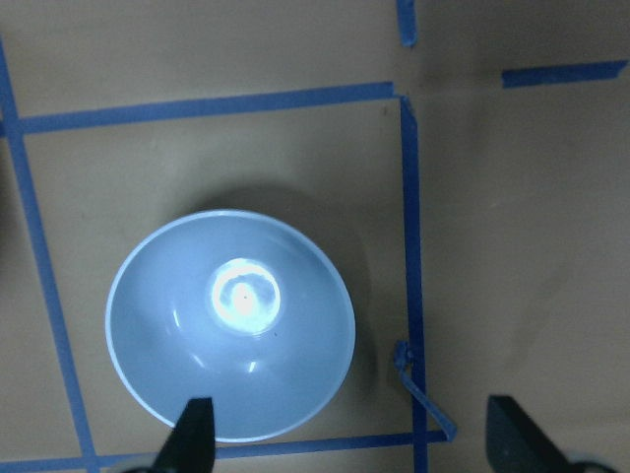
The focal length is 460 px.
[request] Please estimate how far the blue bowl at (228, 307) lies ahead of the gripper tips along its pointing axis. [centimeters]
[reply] 13.7 centimeters or so.
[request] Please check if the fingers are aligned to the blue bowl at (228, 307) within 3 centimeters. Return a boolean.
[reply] false
